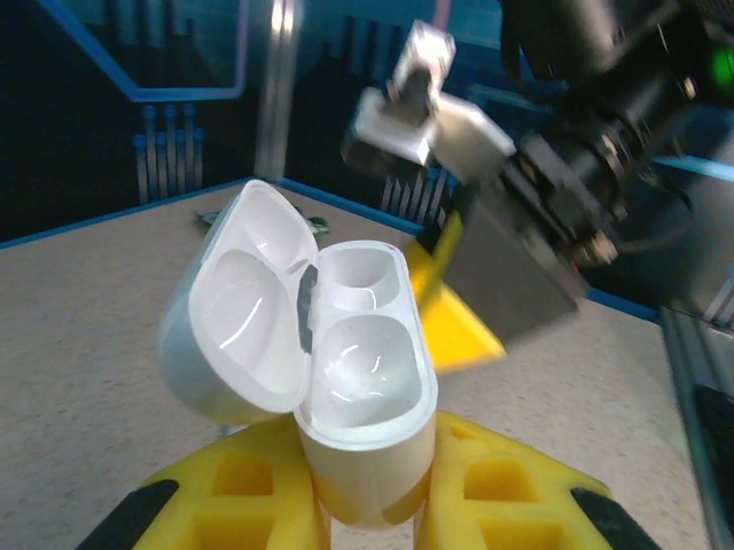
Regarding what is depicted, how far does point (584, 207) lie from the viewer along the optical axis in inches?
6.97

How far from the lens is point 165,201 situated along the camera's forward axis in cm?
70.4

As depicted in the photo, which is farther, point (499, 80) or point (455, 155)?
point (499, 80)

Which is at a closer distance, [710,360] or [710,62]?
[710,62]

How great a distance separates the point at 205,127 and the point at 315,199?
23.3 cm

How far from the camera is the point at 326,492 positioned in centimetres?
6.4

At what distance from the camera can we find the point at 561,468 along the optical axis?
0.215 feet

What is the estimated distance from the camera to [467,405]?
40.5 cm

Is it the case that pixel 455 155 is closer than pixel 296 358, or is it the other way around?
pixel 296 358

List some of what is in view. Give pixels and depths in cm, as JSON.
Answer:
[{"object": "charging case", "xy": [365, 395], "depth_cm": 6.6}]

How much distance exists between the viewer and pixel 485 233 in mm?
165

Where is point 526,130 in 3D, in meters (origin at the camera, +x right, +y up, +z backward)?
(0.244, 0.220, -0.678)

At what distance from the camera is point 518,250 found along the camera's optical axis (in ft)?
0.546

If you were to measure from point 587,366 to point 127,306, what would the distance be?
19.34 inches

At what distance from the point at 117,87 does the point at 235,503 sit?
66.2 cm

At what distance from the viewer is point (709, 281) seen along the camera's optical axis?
2.088 feet

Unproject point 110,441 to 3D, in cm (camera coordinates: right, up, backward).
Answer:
(-17.7, -11.6, -30.5)

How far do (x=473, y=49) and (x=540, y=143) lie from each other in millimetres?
580
